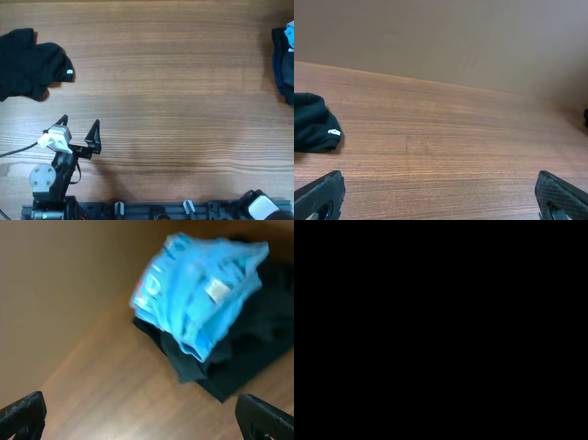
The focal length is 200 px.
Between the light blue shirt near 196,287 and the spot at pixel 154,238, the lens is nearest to the light blue shirt near 196,287.
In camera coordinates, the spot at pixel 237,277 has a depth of 0.302 meters.
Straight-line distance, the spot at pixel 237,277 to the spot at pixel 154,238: 0.339 meters.
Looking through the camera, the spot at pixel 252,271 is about 0.305 meters away.
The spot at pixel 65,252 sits 0.453 meters from the camera.
